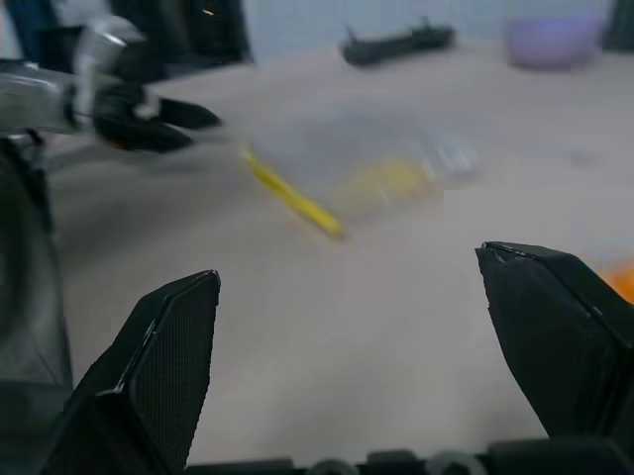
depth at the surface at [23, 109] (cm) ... 37.5
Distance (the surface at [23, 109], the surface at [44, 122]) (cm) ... 2.0
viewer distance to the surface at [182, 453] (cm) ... 7.2
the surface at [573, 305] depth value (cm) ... 6.4
